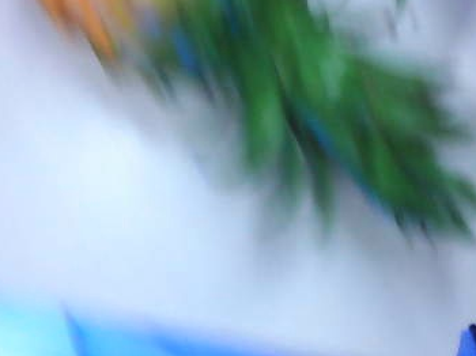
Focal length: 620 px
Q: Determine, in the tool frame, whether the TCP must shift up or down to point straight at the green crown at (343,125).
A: Go down.
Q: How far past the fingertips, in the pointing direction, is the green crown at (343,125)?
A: 4.3 in in the pointing direction.
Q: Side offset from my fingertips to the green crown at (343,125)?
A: I'd say 1.1 in to the right.
